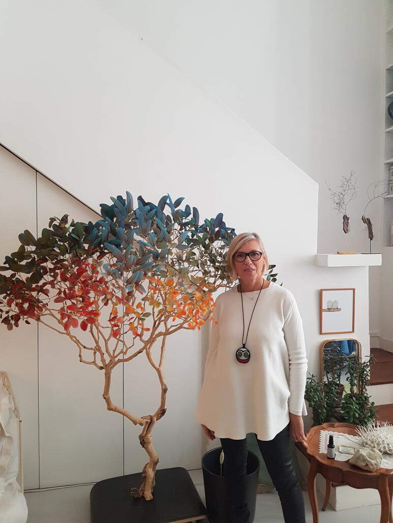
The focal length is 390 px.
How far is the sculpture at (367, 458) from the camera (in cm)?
190.4
